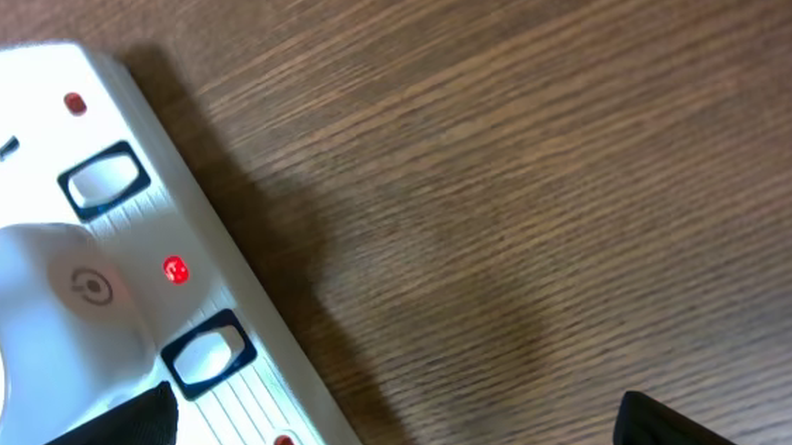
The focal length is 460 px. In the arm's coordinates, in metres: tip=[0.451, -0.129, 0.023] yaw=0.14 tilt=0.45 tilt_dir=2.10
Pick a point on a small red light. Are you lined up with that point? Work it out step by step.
Small red light: at (173, 265)
Where the gripper would land: (417, 369)
Offset right in the picture: about -0.061 m
Offset up in the picture: about 0.029 m
Picture right, in the arm's axes = (cos(yaw), sin(yaw)) = (cos(0.14), sin(0.14)) = (0.990, 0.140)
Picture up, in the arm's axes = (-sin(yaw), cos(yaw)) = (-0.140, 0.990)
Move = offset right * picture right + offset up * picture up = -0.061 * (0.990, 0.140) + 0.029 * (-0.140, 0.990) = (-0.064, 0.020) m
Goal = tip + move = (0.451, -0.129) + (-0.064, 0.020) = (0.387, -0.109) m
Distance to move = sqrt((-0.064)^2 + 0.020^2) = 0.067 m
Lined up (within 0.02 m)? 0.067 >= 0.02, so no
